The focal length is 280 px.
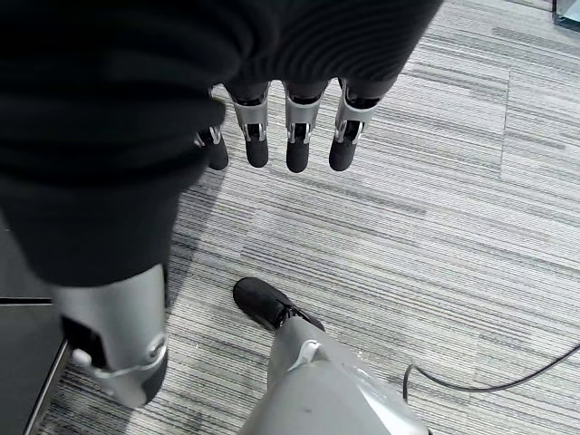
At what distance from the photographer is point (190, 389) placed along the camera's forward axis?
520 millimetres

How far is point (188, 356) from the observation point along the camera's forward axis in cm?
53.5

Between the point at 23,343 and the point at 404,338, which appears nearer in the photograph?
the point at 23,343

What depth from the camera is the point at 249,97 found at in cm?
12.7

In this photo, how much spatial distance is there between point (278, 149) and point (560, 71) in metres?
0.742

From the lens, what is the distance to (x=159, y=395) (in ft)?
1.695

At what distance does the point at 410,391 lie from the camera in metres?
0.517

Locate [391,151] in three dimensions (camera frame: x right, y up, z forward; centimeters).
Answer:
(26.0, 17.9, 64.9)

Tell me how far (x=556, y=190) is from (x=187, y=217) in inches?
31.62

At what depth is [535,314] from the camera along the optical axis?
549 mm

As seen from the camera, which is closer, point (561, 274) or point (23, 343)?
point (23, 343)

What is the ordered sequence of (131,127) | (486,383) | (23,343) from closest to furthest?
(131,127)
(23,343)
(486,383)

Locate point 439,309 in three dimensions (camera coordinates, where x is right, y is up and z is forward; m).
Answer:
(0.313, -0.152, 0.555)

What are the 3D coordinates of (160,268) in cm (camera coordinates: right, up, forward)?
(-3.1, -1.0, 7.7)

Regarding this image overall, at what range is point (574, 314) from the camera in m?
0.548

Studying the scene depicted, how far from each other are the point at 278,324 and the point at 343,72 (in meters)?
0.452

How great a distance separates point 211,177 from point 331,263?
1.060ft

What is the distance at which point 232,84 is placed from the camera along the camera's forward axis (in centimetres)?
9.7

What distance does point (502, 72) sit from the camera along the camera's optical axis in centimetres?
70.4

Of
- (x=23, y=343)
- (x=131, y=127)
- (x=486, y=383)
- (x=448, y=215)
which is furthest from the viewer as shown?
(x=448, y=215)

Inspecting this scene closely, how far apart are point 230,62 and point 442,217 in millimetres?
652

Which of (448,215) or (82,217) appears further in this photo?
(448,215)
